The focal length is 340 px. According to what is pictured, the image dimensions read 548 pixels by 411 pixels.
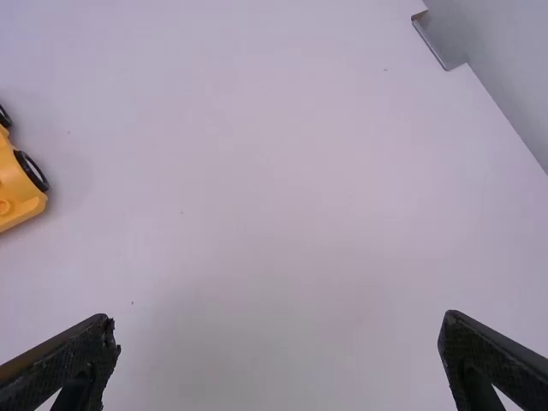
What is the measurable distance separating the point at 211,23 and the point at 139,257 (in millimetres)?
191

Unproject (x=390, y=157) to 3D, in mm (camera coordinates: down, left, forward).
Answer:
(-42, -94, 275)

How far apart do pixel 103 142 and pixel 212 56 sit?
10.6 centimetres

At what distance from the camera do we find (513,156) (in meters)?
0.309

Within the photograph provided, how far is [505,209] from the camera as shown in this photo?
11.42 inches

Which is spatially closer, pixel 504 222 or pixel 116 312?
pixel 116 312

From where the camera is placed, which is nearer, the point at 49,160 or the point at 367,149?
the point at 49,160

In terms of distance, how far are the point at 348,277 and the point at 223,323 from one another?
9.3 centimetres

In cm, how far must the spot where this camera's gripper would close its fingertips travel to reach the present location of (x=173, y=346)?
13.3

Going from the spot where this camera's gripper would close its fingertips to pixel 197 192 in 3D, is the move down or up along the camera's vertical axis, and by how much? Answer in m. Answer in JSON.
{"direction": "up", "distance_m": 0.047}

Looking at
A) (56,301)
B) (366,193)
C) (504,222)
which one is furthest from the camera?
(504,222)

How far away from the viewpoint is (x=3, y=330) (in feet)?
0.606

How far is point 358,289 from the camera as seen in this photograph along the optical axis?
238 millimetres

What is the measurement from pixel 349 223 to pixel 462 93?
0.597ft

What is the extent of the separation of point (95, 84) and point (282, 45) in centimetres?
14.7

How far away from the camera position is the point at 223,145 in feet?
0.796

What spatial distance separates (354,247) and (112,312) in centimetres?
16.5

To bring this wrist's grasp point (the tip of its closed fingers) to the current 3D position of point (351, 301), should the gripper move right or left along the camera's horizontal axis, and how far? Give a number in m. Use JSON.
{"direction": "right", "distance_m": 0.053}

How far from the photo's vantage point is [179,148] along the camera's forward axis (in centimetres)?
23.5

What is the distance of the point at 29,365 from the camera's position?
2.57 inches

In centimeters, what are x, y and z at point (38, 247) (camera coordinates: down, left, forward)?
(2.2, 14.2, 19.9)

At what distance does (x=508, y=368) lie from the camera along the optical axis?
0.068m

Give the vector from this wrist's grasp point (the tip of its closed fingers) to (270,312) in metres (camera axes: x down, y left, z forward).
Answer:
(0.032, 0.004, 0.126)

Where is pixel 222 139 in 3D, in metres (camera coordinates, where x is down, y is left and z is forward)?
(-0.051, 0.038, 0.244)

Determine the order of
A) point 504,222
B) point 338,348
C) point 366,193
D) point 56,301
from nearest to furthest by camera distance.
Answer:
point 56,301, point 338,348, point 366,193, point 504,222

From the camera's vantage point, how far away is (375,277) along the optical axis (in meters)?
0.244

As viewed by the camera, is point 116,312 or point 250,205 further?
point 250,205
